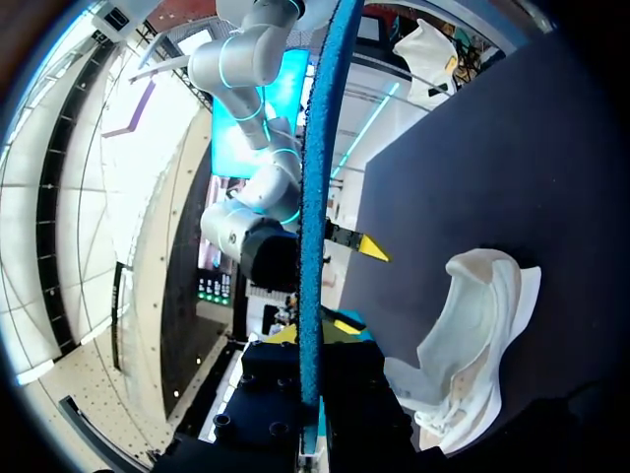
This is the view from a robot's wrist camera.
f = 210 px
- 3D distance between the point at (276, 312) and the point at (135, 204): 606 centimetres
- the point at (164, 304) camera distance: 481 centimetres
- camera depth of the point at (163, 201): 451 centimetres
